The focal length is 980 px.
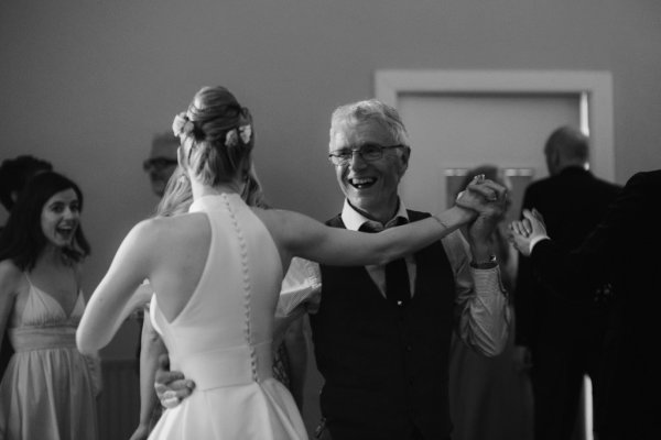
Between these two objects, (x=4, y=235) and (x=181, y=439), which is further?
(x=4, y=235)

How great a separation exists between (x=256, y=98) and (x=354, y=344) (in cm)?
256

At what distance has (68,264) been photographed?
4.18 metres

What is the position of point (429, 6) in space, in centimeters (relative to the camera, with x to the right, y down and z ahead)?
(50, -108, 492)

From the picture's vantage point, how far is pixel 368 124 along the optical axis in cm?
263

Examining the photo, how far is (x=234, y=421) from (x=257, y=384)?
10 centimetres

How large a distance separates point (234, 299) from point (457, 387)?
3013mm

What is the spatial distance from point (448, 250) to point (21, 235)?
2.08 metres

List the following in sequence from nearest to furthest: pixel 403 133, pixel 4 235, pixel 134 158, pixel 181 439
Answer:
pixel 181 439 < pixel 403 133 < pixel 4 235 < pixel 134 158

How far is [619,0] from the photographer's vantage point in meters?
5.05

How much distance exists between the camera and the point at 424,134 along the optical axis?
197 inches

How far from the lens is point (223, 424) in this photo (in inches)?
77.9

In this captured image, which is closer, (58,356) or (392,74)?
(58,356)

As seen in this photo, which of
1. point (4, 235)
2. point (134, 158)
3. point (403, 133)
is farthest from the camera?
point (134, 158)

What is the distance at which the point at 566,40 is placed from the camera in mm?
5008

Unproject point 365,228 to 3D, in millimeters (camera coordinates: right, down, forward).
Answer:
(93, 22, 2609)

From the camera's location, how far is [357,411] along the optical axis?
2.42 metres

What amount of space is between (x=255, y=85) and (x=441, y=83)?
94 centimetres

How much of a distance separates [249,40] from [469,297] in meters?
2.61

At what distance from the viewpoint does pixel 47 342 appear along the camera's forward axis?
4.01 m

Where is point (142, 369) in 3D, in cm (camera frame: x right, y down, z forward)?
(-53, 42, 274)

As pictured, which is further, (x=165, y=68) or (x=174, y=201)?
(x=165, y=68)

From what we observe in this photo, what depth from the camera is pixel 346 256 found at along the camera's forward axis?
2158 millimetres
